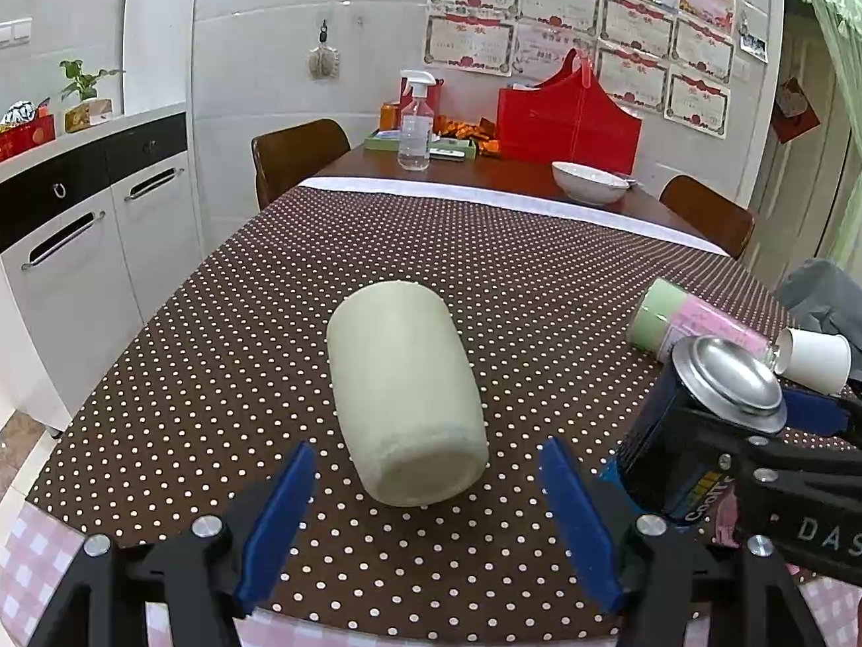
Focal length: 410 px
[request] the pale cream cup how wide
A) 4.6 cm
B) 3.0 cm
C) 7.1 cm
D) 11.1 cm
[reply] C
[request] How far is the pale cream cup from me, looking through this camera?
A) 9.1 cm
B) 36.6 cm
C) 18.2 cm
[reply] C
[request] What's your best estimate of how long the pale cream cup is?
A) 24.9 cm
B) 6.1 cm
C) 12.4 cm
[reply] C
